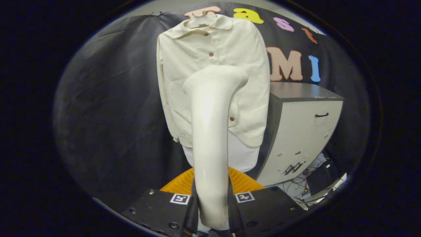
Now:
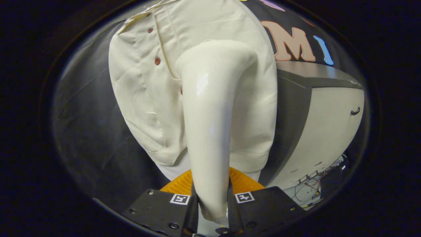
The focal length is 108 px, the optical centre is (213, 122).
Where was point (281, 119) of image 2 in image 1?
[271, 119]
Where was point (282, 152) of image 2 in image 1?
[272, 138]
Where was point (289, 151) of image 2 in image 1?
[276, 136]
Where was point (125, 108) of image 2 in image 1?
[176, 103]
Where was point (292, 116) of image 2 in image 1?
[276, 116]
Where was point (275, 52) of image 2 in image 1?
[270, 74]
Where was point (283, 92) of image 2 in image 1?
[273, 105]
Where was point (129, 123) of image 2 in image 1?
[174, 115]
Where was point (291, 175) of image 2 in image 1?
[279, 161]
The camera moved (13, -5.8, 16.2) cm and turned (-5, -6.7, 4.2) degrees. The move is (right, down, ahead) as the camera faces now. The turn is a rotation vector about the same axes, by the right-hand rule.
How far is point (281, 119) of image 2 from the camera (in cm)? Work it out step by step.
Same point in image 1: (271, 119)
Lens distortion: too large to triangulate
Depth ≈ 17.5 cm
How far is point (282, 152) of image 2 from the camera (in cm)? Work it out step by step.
Same point in image 1: (272, 138)
Lens distortion: too large to triangulate
Depth ≈ 20.4 cm
